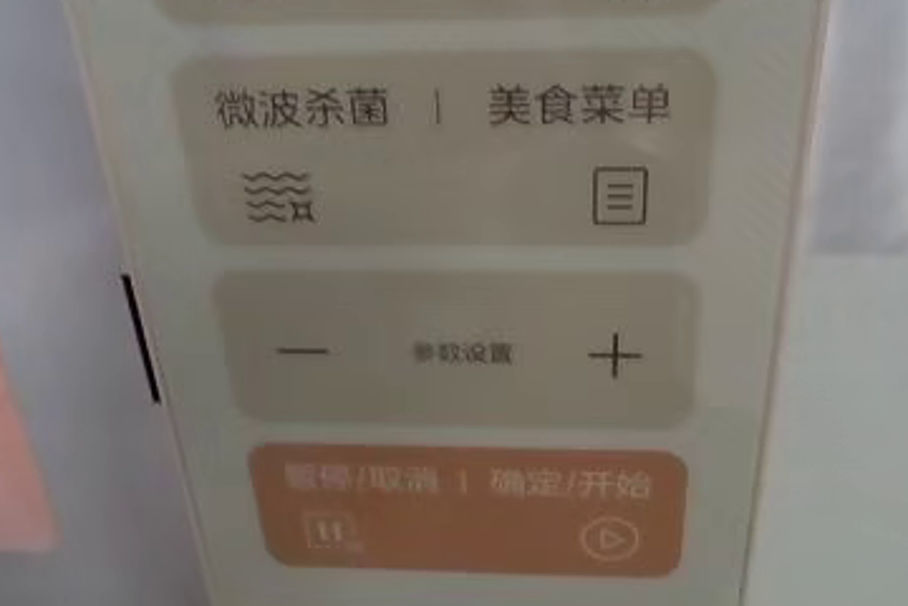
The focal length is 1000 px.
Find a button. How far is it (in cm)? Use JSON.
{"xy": [525, 349], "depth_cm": 12.0}
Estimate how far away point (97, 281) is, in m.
0.13
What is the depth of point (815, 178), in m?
0.43
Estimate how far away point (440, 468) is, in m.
0.13
